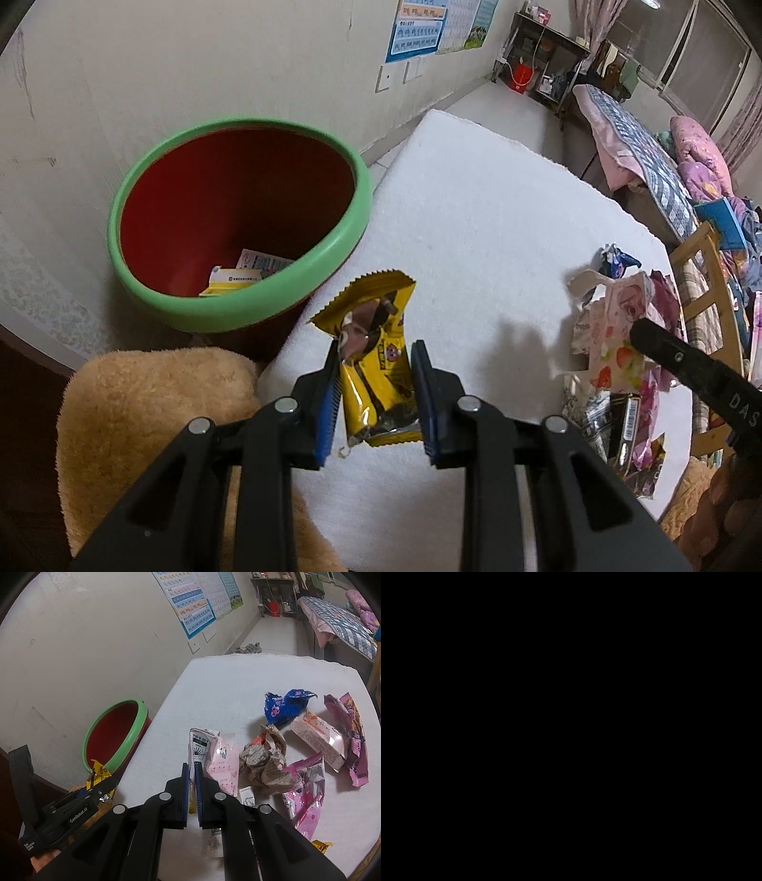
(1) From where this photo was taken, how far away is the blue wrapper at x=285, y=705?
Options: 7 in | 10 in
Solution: 7 in
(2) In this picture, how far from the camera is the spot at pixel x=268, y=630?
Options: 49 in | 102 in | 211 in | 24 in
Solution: 49 in
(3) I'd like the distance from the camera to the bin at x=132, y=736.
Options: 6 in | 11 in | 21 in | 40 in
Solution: 11 in
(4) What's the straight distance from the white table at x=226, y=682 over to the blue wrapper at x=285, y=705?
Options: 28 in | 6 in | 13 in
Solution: 6 in
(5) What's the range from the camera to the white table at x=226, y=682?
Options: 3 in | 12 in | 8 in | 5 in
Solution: 12 in
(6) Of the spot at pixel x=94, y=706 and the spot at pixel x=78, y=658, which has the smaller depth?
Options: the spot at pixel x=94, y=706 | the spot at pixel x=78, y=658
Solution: the spot at pixel x=78, y=658
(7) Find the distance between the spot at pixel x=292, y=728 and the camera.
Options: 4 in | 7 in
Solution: 7 in
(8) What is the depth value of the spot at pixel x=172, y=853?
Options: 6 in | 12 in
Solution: 6 in
